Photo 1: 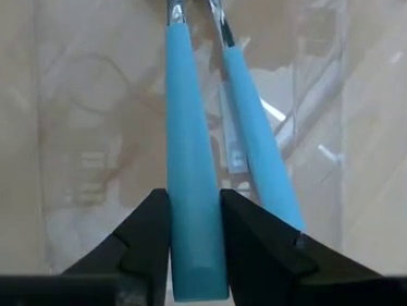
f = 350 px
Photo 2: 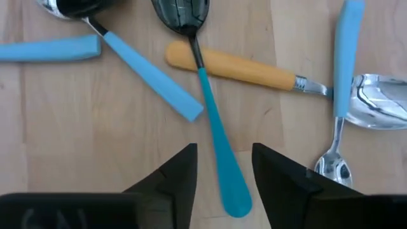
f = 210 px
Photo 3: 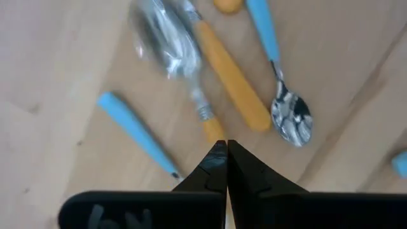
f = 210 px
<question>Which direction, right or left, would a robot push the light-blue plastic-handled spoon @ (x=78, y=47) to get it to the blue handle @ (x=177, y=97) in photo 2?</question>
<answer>Right.</answer>
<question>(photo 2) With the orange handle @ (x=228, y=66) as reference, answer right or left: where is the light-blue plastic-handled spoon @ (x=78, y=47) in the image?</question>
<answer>Left.</answer>
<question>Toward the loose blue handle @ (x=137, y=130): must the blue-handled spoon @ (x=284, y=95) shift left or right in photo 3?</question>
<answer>Left.</answer>
